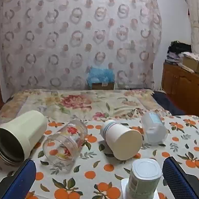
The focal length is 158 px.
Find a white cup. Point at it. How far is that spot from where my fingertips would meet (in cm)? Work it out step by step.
Where the fingertips would meet: pixel (99, 156), depth ≈ 13.1 cm
White cup: pixel (122, 139), depth ≈ 30.1 cm
Ahead = object depth − fingertip depth = 30.1 − 13.1 = 17.0 cm
Right of the fingertips ≈ 4.4 cm
Down from the fingertips ≈ 1.3 cm
Straight-line distance = √(ahead² + right² + down²) = √(17.0² + 4.4² + 1.3²) = 17.6 cm
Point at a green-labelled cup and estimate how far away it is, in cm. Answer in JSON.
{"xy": [145, 179], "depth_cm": 20.5}
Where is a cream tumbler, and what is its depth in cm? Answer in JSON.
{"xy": [19, 135], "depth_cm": 26.9}
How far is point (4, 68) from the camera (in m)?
1.932
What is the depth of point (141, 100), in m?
1.398
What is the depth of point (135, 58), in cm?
213.0
